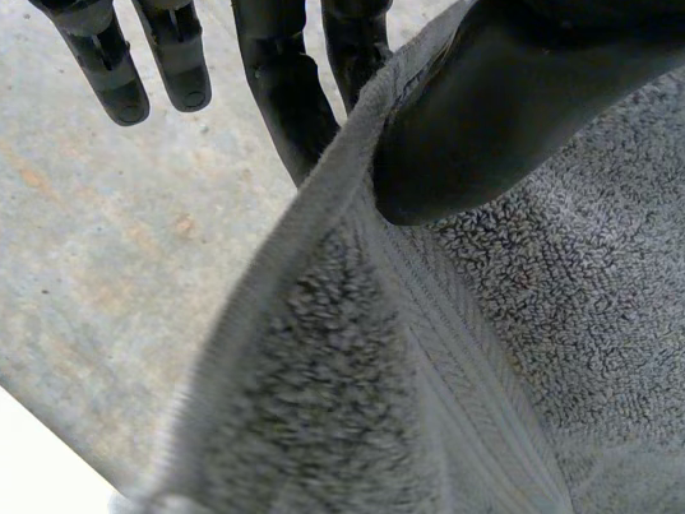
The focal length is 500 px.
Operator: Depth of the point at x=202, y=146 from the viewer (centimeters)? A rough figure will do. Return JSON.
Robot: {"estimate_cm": 72}
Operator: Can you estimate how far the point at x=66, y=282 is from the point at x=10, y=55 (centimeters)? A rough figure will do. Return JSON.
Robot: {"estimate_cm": 31}
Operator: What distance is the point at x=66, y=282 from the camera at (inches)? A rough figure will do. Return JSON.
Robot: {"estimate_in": 27}
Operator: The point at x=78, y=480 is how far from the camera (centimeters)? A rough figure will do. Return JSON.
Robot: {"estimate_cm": 64}
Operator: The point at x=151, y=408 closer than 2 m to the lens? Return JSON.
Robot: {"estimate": true}
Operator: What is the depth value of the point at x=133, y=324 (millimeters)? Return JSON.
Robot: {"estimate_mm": 699}
